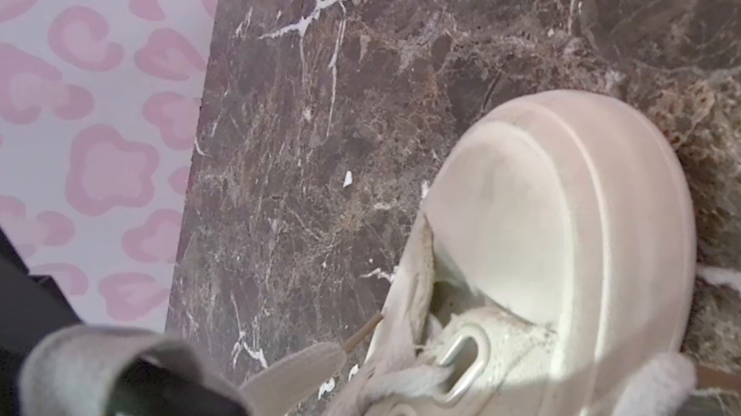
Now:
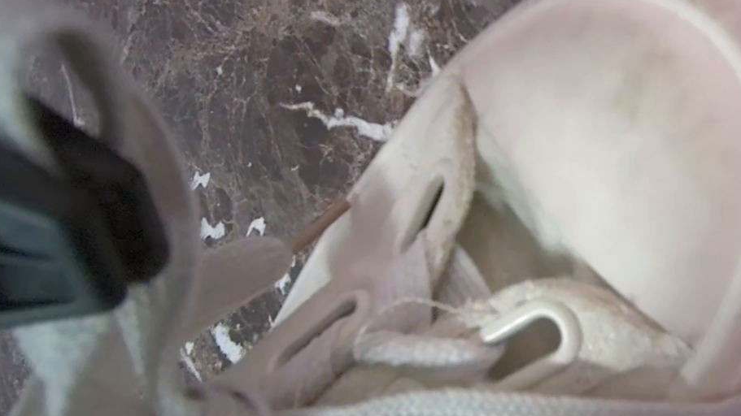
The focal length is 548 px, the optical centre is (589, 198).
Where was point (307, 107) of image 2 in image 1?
[376, 272]
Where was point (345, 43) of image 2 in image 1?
[395, 219]
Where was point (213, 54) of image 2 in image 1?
[320, 254]
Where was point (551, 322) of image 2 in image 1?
[472, 339]
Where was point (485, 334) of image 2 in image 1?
[439, 359]
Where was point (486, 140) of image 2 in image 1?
[436, 241]
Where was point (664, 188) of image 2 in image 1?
[513, 234]
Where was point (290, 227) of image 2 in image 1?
hidden
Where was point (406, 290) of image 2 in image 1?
[399, 348]
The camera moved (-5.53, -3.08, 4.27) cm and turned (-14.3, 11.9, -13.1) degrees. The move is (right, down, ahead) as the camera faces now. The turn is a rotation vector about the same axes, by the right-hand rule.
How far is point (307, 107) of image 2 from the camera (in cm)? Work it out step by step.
Same point in image 1: (376, 272)
Lens distortion: small
Corrected for the turn = (376, 272) rotated by (14.3, -11.9, 13.1) degrees = (232, 65)
Parallax in x = 232 − 307 = -75 px
Pixels from centre = 232 − 589 = -357 px
Depth = (focal length × move right − pixels from centre × move ahead) / parallax = (548 × (-5.53) − (-357) × 4.27) / (-75) = (-3030.44 − (-1524.39)) / (-75) = -1506.05 / (-75) = 20.1 cm
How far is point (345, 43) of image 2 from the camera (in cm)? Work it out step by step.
Same point in image 1: (395, 219)
Lens distortion: small, but non-square pixels can throw off triangulation
Depth by eye ≈ 19.9 cm
